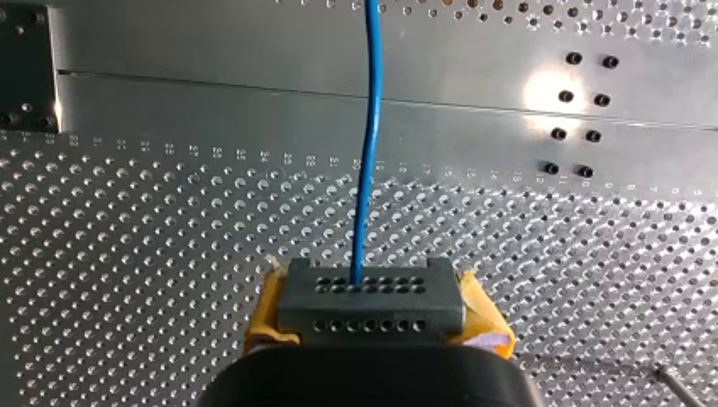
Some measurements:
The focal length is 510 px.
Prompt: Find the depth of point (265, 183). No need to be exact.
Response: ~45 centimeters

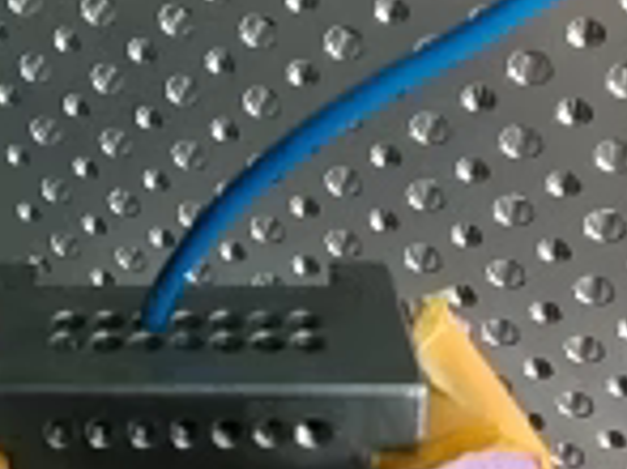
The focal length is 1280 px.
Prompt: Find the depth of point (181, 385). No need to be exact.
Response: ~11 centimeters

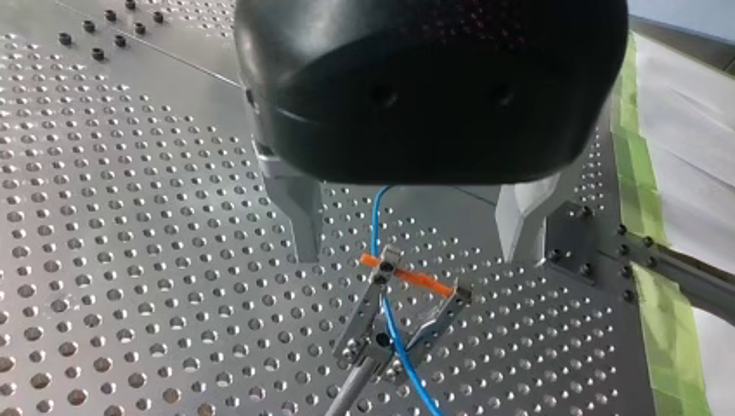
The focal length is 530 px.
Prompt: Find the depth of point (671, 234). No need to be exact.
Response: ~55 centimeters

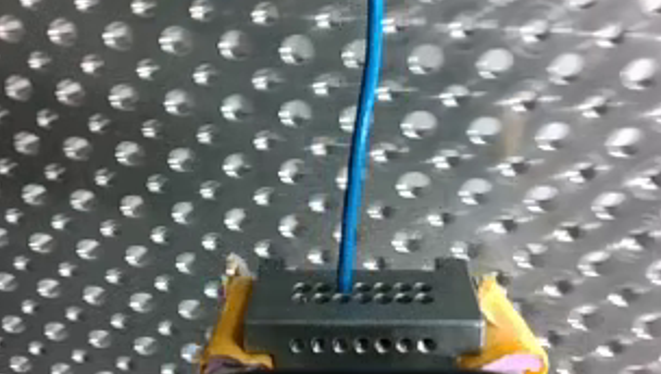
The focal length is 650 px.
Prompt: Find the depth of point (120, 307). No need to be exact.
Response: ~26 centimeters

